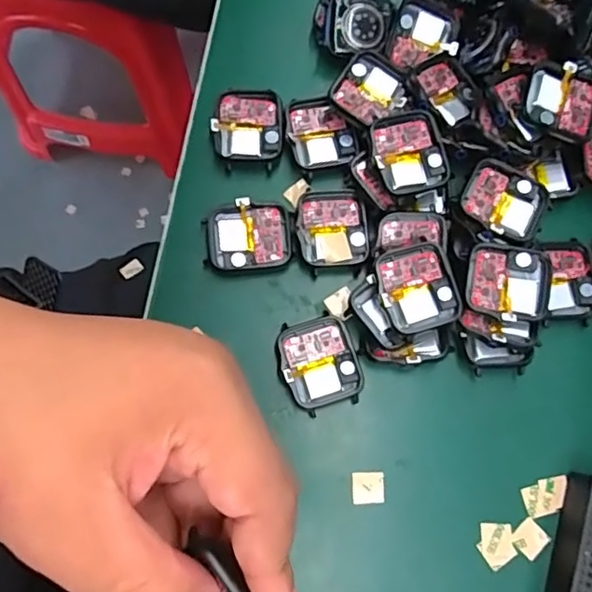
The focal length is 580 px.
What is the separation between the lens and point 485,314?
29.0 cm

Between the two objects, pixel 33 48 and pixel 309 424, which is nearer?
pixel 309 424

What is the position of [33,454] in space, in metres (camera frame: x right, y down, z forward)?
(-0.070, 0.042, 0.157)

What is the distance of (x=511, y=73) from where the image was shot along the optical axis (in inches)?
12.46

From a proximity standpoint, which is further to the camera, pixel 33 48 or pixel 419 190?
pixel 33 48

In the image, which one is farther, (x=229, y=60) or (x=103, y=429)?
(x=229, y=60)

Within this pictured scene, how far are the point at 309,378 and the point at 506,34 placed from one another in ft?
0.704

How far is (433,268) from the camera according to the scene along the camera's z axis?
29.1 centimetres

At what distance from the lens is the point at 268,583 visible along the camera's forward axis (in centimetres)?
17.4

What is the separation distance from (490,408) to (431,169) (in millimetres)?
130

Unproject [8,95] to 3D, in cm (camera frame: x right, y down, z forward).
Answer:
(-45.8, -32.0, 96.3)

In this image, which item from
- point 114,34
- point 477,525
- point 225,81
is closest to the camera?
point 477,525

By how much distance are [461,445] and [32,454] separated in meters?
0.211

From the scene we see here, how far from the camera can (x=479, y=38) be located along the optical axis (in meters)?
0.330

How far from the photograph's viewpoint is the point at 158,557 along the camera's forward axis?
16.9 centimetres

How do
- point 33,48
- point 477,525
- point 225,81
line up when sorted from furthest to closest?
point 33,48 > point 225,81 > point 477,525

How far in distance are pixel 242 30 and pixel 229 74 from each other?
3.3cm

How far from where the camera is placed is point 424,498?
289 mm

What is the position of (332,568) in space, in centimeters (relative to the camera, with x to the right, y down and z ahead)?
(1.8, 13.3, 28.0)

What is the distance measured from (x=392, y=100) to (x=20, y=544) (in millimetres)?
274

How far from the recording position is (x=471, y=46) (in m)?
0.332

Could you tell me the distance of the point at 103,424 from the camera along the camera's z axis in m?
0.161
